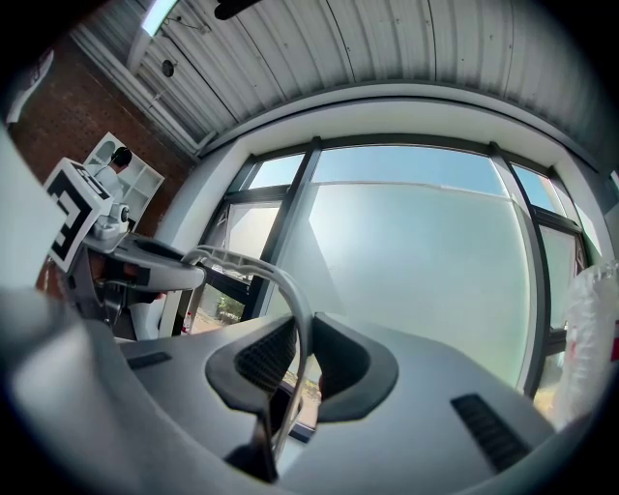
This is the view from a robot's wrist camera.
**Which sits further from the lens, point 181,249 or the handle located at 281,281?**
point 181,249

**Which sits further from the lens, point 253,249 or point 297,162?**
point 297,162

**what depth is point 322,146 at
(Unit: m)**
1.27 metres

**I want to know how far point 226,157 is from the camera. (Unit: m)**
1.34 metres

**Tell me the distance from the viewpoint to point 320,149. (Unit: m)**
1.26 metres

